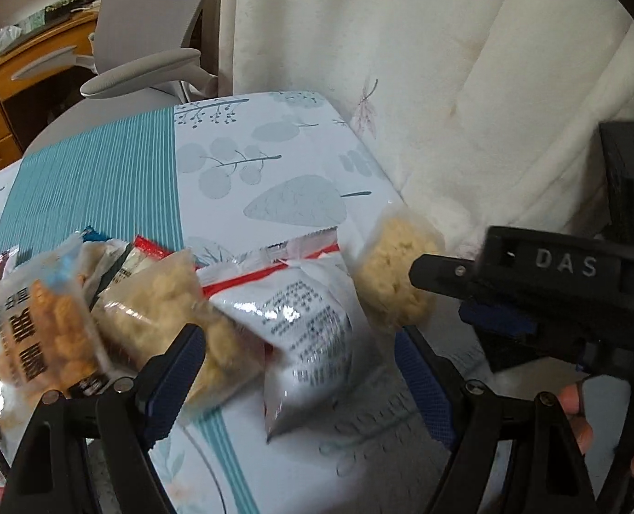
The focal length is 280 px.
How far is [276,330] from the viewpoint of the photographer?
0.132 m

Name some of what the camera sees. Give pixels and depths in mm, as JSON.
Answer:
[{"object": "curtain", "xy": [437, 58], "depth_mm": 167}, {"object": "table", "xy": [253, 163], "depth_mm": 254}, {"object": "pale puff bag", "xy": [170, 306], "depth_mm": 131}]

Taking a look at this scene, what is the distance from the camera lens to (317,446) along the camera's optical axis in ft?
0.489

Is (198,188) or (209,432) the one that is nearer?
(209,432)

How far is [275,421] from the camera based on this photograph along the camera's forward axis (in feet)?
0.423

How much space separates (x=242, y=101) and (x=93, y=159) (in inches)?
7.59

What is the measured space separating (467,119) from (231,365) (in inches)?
8.69

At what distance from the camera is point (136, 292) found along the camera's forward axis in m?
0.128

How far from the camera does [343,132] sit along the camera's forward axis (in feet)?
1.015

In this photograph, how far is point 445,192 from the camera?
8.45 inches

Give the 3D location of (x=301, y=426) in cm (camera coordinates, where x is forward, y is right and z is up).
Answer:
(15.4, -0.8, -10.5)

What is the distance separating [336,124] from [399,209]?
13.7 cm

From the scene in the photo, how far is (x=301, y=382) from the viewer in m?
0.125

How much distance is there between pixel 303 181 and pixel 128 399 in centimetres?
22.7

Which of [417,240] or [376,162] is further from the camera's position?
[376,162]

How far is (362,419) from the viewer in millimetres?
163

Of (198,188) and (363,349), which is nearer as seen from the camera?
(363,349)

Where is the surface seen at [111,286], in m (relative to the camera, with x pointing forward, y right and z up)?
(0.127, -0.113, -0.017)
